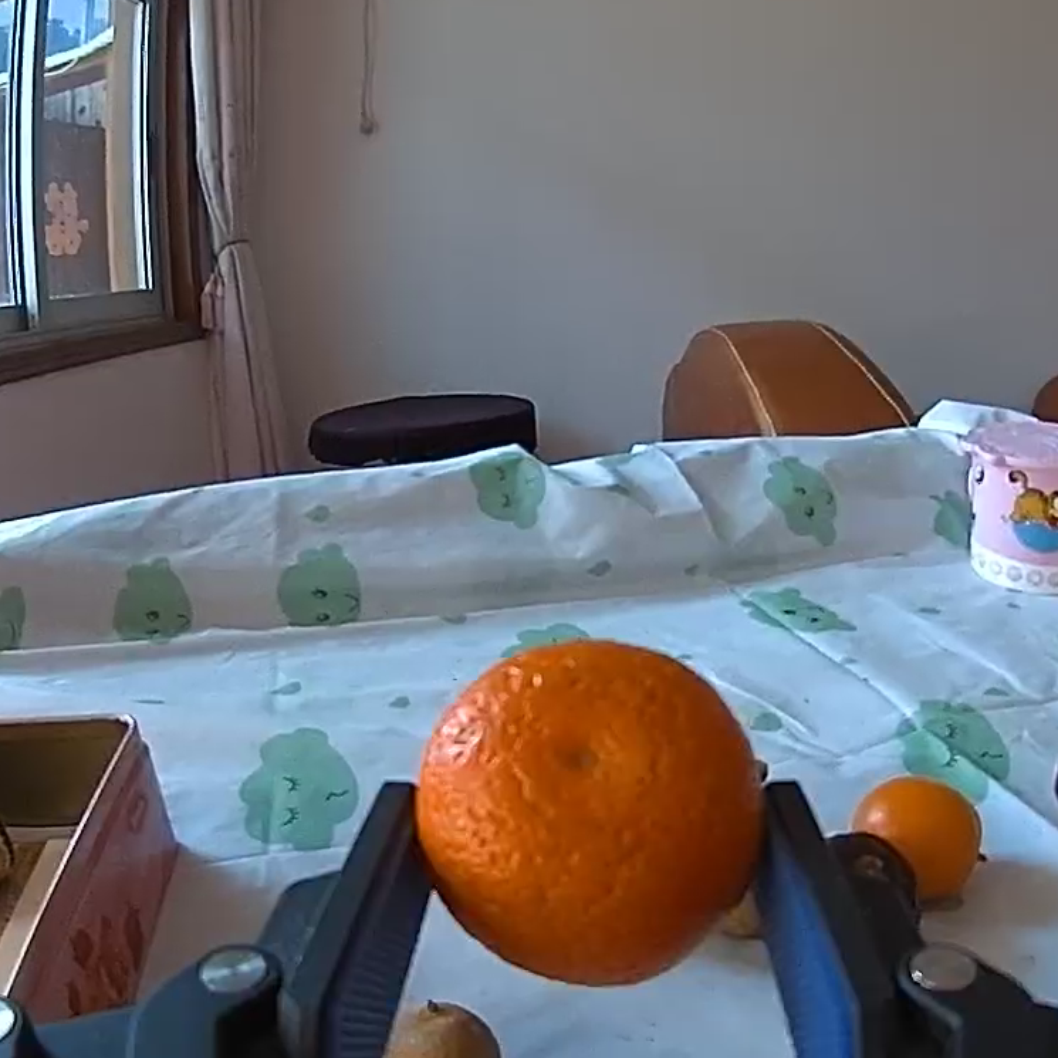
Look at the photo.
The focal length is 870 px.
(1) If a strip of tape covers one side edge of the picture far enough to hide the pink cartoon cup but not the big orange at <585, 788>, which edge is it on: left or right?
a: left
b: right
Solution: b
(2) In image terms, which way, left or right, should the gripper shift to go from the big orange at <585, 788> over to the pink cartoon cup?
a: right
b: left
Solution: a
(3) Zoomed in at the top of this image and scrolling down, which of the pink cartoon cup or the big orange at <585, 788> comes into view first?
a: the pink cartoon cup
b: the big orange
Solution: a
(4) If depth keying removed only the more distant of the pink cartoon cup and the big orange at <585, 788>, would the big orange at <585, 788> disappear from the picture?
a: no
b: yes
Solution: a
